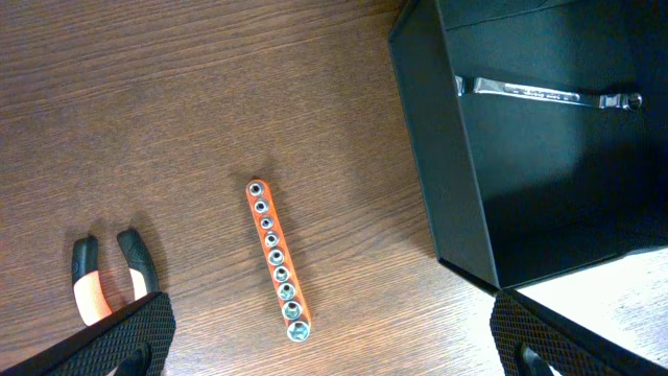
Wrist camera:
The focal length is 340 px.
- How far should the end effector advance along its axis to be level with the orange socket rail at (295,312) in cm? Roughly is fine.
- 11 cm
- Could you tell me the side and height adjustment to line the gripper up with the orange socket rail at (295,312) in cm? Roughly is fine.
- 3 cm left and 11 cm down
